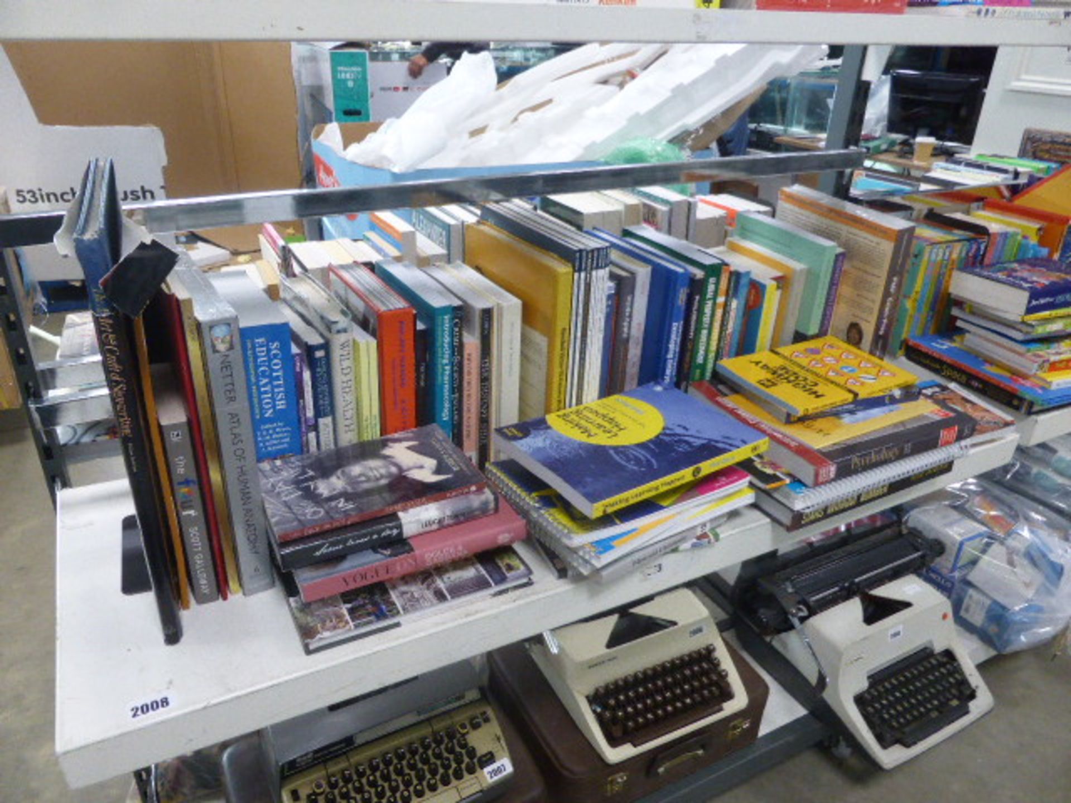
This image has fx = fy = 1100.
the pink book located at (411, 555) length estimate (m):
0.209
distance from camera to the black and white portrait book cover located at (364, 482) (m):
1.010
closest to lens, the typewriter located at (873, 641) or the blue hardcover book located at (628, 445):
blue hardcover book
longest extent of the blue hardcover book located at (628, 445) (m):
0.260
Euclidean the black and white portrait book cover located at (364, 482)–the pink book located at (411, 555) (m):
0.086
